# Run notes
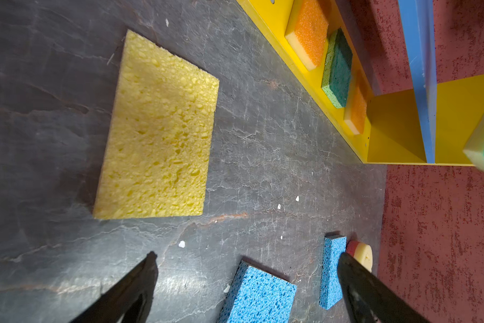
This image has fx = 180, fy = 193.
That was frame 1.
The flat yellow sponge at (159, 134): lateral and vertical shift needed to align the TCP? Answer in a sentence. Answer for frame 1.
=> Shift 0.065 m to the left and 0.042 m up.
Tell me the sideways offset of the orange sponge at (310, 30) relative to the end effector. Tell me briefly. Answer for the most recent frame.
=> Approximately 0.091 m to the right.
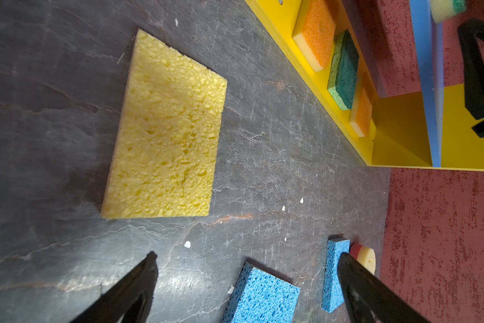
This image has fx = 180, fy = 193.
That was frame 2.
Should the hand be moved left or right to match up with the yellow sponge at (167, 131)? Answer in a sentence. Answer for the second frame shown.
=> It's left for the yellow sponge at (167, 131).
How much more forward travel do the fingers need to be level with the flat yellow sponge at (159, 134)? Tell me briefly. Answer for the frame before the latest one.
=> 0.070 m forward.
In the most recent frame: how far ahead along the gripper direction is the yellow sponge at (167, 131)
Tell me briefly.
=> Around 0.071 m to go.
